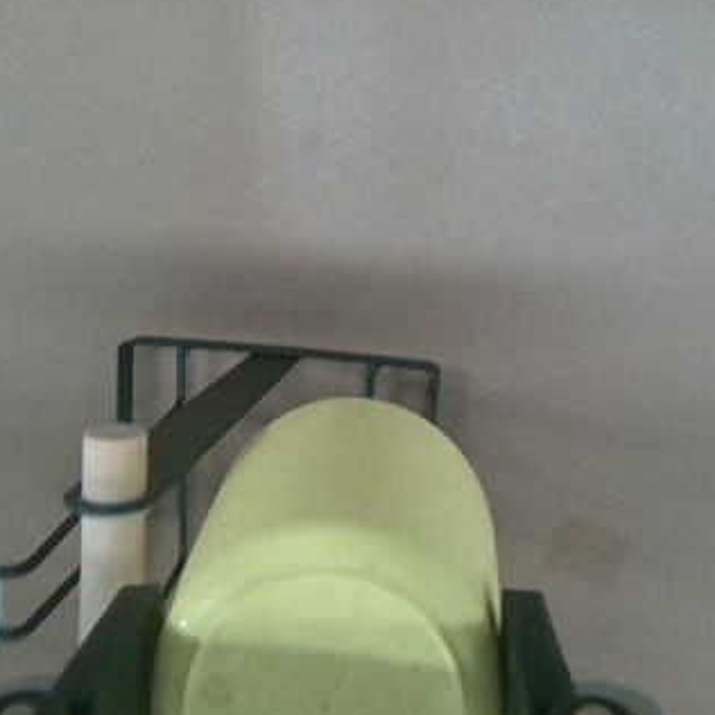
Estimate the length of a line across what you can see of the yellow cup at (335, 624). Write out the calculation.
True span ≈ 5.5 cm
Endpoints: (164, 624), (501, 624)
Apparent span = 501 − 164 = 337 px
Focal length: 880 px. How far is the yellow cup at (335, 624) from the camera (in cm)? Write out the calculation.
Distance from the camera = focal length × true span ÷ apparent span = 880 × 5.5 ÷ 337 = 14.4 cm
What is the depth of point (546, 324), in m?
0.347
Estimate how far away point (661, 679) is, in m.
0.362
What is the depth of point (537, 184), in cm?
34.0
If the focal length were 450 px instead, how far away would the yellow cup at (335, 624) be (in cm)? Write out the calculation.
Distance from the camera = focal length × true span ÷ apparent span = 450 × 5.5 ÷ 337 = 7.3 cm
